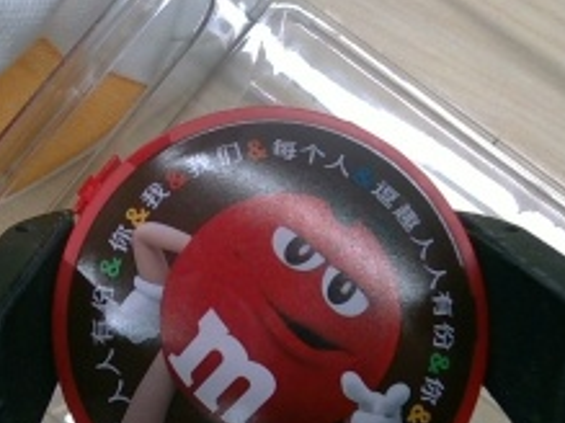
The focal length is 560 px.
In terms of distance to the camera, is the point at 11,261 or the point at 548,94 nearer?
the point at 11,261

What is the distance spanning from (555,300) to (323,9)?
128mm

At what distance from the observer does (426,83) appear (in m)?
0.177

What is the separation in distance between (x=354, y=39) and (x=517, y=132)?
0.185ft

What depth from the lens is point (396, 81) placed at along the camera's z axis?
0.578 ft

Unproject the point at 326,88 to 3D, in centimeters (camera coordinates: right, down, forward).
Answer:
(1.3, -3.7, 17.3)

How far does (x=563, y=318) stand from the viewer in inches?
2.84

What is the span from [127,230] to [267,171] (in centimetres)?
2.0

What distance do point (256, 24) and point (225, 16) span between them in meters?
0.010

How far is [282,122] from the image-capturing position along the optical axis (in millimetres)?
74

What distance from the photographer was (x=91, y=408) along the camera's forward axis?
0.233ft

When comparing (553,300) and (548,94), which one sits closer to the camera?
(553,300)

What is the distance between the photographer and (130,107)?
0.147 m

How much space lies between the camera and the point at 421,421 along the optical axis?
0.244 ft

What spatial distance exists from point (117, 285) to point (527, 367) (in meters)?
0.055

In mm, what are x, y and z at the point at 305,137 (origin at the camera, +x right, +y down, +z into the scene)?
(3, -10, 75)

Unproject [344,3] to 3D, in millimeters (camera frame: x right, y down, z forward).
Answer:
(19, -64, 177)

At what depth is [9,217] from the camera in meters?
0.156

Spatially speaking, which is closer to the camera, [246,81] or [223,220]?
[223,220]

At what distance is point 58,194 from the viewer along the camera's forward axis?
158 millimetres

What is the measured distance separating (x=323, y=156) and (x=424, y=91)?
11.3cm
